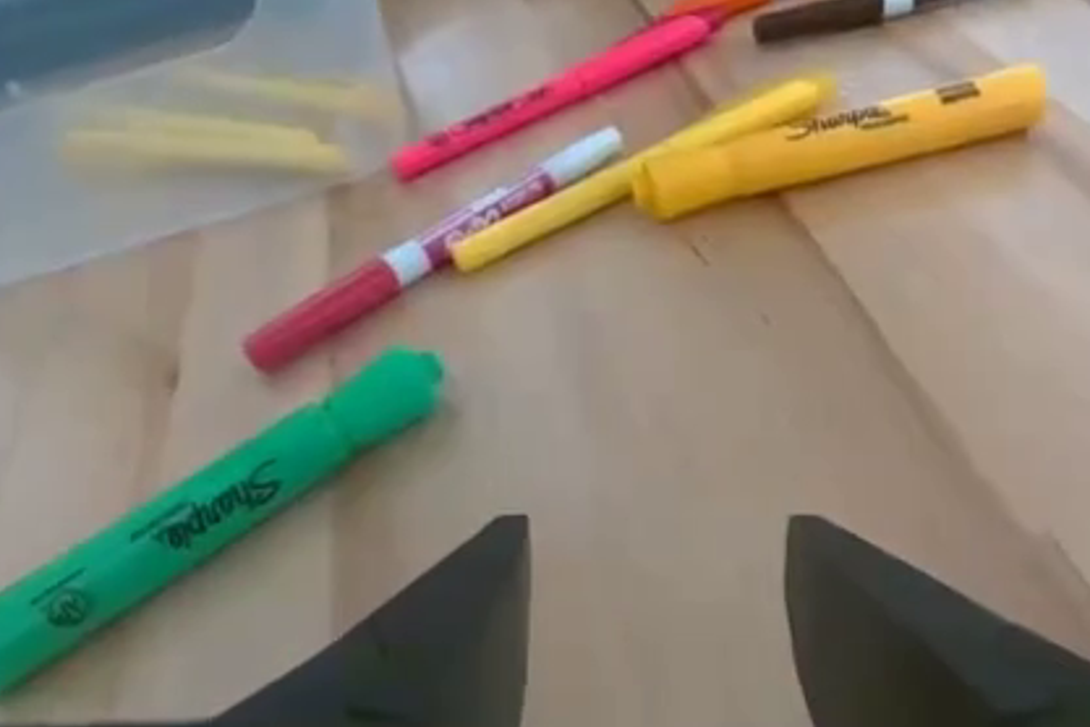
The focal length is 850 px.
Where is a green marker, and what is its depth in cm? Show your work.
Pixel: (186, 521)
Endpoints: (168, 487), (210, 556)
Apparent span = sqrt((210 - 168)^2 + (556 - 487)^2) = 81 px
Physical span ≈ 1.8 cm
Depth = focal length * physical span / apparent span = 850 * 1.8 / 81 = 18.9 cm
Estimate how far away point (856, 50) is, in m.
0.301
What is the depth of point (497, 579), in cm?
8.3
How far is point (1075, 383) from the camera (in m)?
0.186
